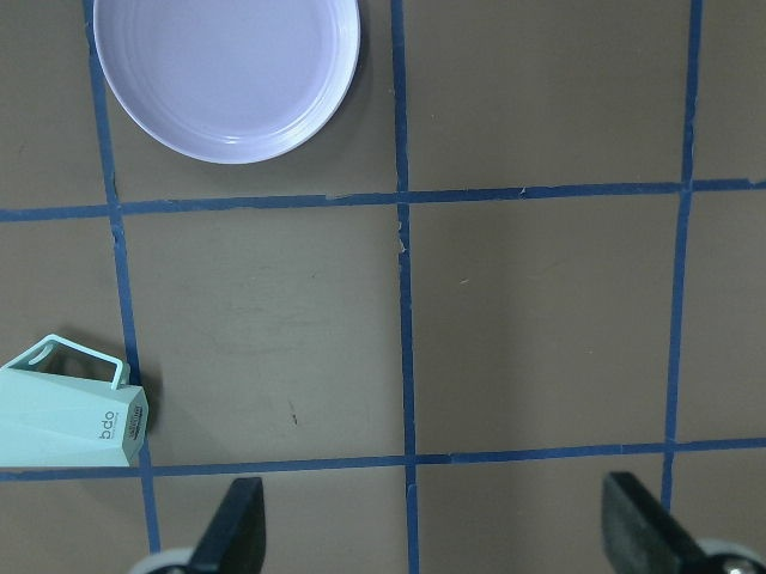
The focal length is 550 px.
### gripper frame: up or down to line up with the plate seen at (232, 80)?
up

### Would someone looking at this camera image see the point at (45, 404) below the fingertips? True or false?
false

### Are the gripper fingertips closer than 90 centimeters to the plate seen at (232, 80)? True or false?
true

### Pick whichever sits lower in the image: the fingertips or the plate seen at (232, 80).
the fingertips

